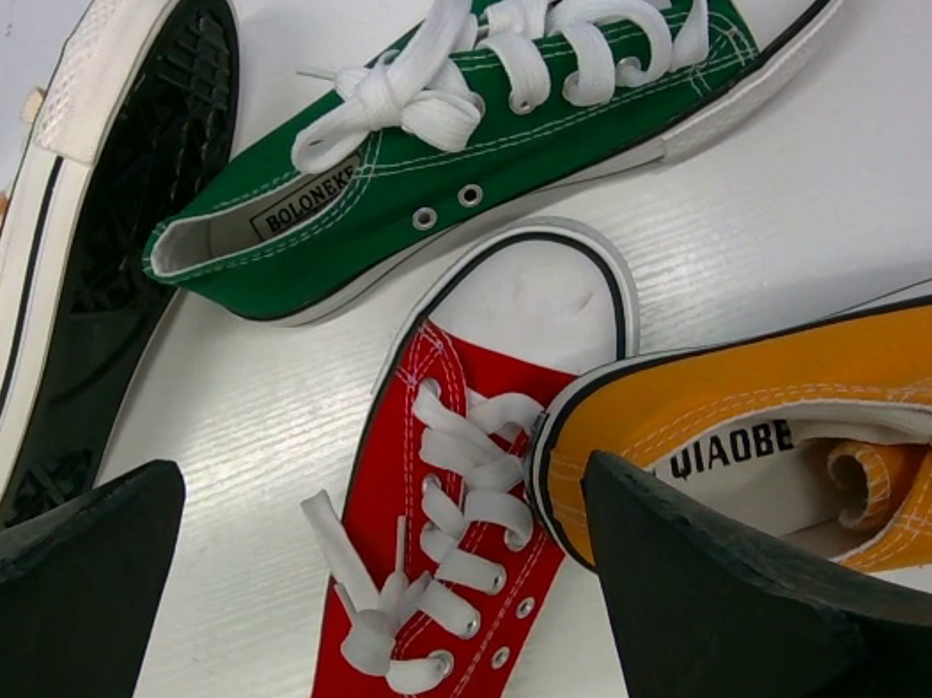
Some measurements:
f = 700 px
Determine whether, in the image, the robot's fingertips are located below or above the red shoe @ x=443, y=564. above
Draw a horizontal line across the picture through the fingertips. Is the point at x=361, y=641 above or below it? below
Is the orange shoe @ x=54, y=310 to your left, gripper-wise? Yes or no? yes
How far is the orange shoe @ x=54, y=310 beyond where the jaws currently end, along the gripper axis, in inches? 3.1 inches
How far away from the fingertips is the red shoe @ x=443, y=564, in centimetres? 7.5 centimetres
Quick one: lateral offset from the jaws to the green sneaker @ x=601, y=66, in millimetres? 61 millimetres to the right
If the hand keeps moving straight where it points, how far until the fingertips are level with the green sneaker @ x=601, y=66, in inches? 4.5 inches
